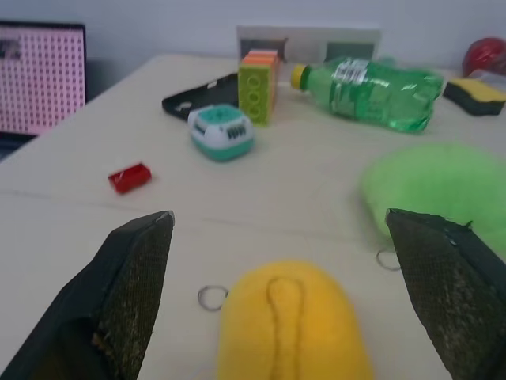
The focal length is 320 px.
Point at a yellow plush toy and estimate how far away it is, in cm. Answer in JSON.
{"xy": [290, 324], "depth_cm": 12.7}
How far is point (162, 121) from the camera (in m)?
0.39
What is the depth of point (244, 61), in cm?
35.0
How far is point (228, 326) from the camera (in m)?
0.13
